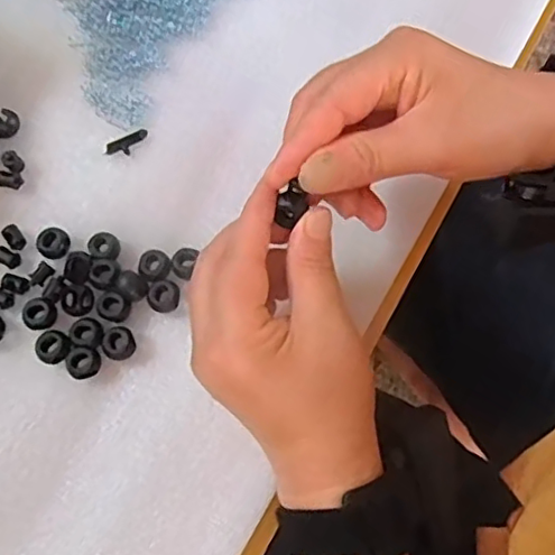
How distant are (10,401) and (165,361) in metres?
0.085

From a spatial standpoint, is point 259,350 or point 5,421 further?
point 5,421

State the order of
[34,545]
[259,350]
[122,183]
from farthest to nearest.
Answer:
[122,183] > [34,545] > [259,350]

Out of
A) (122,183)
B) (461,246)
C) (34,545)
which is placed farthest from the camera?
(461,246)

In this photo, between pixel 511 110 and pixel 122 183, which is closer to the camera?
pixel 511 110

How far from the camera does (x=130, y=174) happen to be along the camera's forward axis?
0.397 metres

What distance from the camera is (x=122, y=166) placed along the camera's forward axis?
397 mm

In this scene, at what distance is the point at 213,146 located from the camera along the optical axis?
40.1cm

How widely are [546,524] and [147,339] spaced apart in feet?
0.724

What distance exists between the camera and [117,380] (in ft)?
1.183

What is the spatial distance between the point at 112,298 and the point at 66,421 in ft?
0.225

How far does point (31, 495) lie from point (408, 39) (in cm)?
28.8

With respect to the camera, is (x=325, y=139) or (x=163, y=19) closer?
(x=325, y=139)

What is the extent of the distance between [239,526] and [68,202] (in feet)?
0.672

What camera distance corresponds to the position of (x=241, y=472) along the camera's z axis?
34.5cm

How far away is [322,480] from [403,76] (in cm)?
18.1

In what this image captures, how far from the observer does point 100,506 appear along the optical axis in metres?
0.339

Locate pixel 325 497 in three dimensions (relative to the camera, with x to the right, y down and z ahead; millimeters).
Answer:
(21, 98, 299)

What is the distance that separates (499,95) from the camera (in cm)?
29.8

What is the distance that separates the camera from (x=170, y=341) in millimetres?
366

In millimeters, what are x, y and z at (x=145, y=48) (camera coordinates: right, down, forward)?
(-82, -142, 415)

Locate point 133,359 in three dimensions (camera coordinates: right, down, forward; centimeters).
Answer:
(-7.8, 4.4, 36.4)

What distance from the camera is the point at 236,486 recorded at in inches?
13.51
